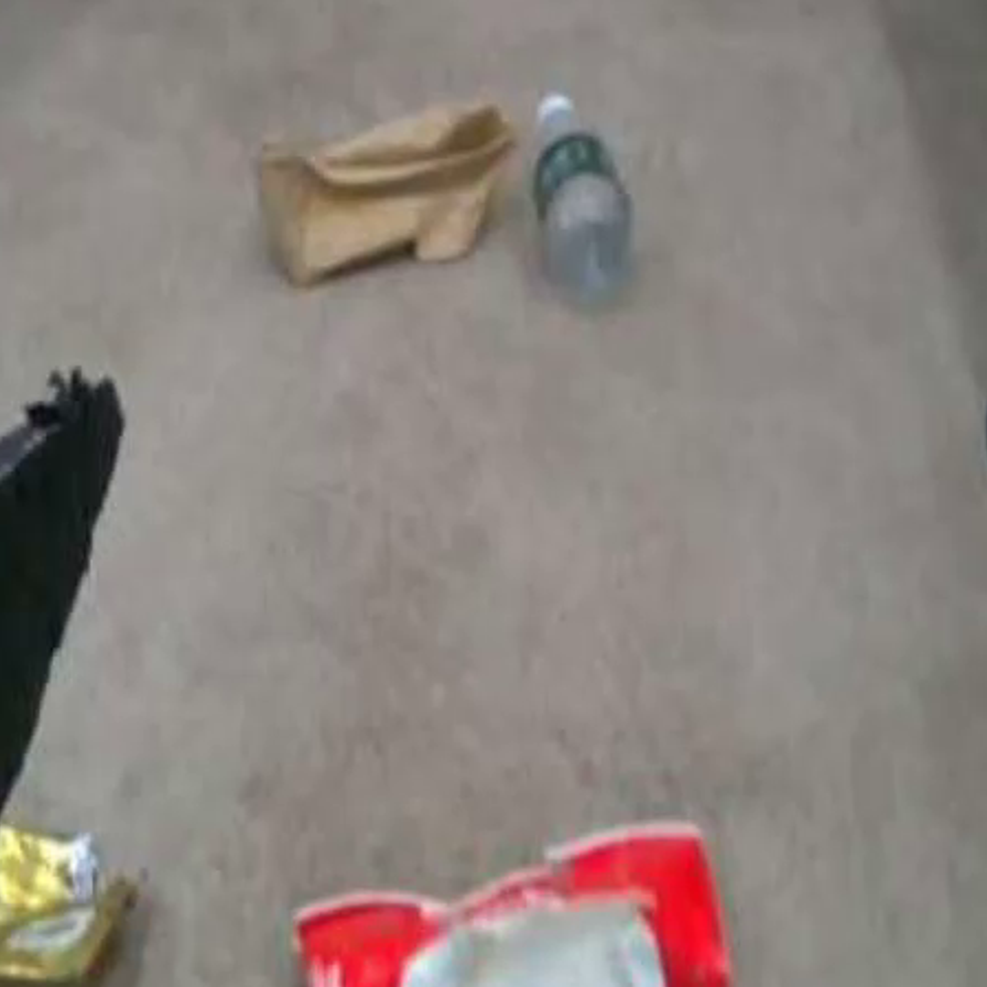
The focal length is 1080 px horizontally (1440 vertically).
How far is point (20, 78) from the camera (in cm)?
101.8
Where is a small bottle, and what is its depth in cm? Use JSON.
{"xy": [582, 205], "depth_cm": 70.5}
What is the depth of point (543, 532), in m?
0.59
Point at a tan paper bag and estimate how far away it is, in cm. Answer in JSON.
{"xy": [406, 183], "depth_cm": 76.8}
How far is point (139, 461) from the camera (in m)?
0.64
